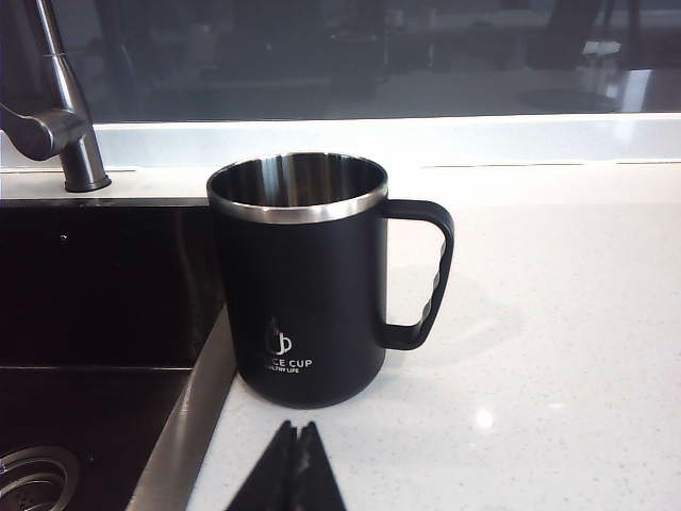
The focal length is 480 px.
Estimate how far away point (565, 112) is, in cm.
58.5
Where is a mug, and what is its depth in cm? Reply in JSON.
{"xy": [301, 217], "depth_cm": 18.9}
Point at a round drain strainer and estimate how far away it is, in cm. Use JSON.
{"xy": [38, 476], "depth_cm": 45.3}
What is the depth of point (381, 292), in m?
0.236
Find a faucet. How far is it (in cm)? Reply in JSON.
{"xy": [62, 130], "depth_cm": 48.8}
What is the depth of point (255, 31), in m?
0.553
